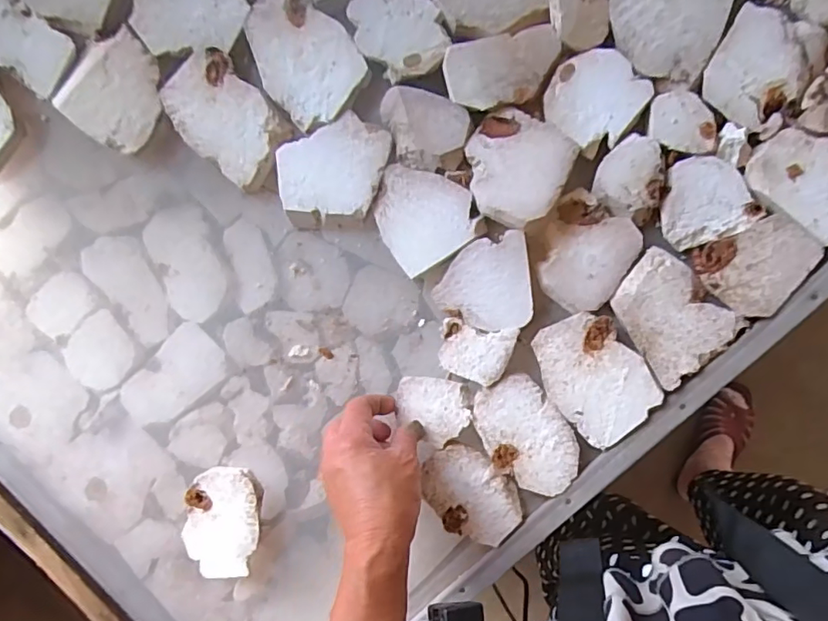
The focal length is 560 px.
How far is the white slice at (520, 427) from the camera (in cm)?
43.3
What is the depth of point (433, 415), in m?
0.435
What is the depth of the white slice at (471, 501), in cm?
44.6
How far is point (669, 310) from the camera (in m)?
0.407
